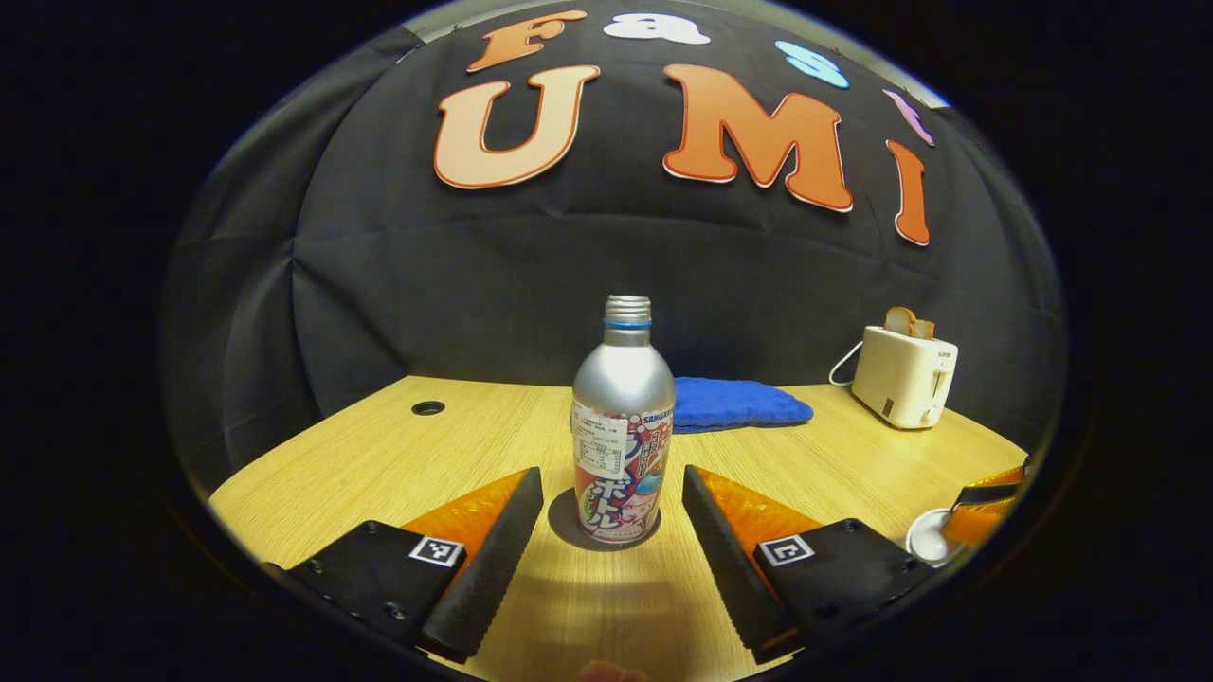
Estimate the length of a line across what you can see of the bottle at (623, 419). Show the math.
True span ≈ 5.5 cm
Opposite edges: (572, 416), (672, 422)
Span in the image = sqrt((672 - 572)^2 + (422 - 416)^2) = 100 px
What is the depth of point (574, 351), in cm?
52.7
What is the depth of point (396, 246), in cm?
46.2
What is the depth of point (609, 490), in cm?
16.1
